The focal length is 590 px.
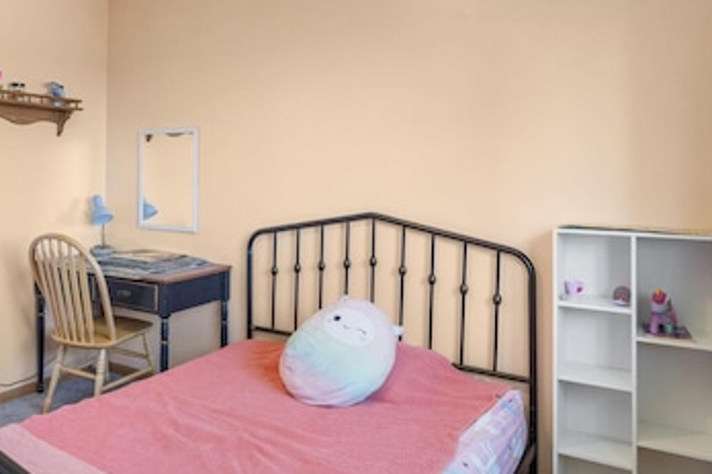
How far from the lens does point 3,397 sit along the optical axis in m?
3.10

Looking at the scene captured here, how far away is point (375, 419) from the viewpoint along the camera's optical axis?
2.09 metres

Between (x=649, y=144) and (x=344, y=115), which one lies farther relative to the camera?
(x=344, y=115)

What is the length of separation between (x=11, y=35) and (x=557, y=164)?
2820 millimetres

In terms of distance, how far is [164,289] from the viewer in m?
2.73

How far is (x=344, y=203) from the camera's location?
2843mm

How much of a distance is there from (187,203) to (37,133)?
945 millimetres

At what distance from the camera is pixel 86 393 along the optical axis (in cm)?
324

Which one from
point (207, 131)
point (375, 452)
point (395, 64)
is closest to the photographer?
point (375, 452)

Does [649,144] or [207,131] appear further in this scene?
[207,131]

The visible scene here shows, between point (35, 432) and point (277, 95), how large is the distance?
73.5 inches

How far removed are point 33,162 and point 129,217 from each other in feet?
2.12

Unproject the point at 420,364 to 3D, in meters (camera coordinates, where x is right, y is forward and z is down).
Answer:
(0.24, 2.47, 0.50)

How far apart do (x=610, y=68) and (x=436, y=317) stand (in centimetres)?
122

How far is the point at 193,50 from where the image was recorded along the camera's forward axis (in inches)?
126

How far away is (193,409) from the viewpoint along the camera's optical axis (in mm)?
2098

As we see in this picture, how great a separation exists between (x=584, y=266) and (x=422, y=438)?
0.97m

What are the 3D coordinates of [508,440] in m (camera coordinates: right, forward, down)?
(0.49, 2.15, 0.67)

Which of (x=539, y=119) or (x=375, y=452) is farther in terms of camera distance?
(x=539, y=119)

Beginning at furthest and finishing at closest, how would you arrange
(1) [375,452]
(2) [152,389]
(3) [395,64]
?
(3) [395,64], (2) [152,389], (1) [375,452]

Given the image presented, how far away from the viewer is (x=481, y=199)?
2569 millimetres

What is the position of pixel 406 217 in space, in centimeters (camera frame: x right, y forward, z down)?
(21, 271, -10)

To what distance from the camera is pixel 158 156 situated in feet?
11.1
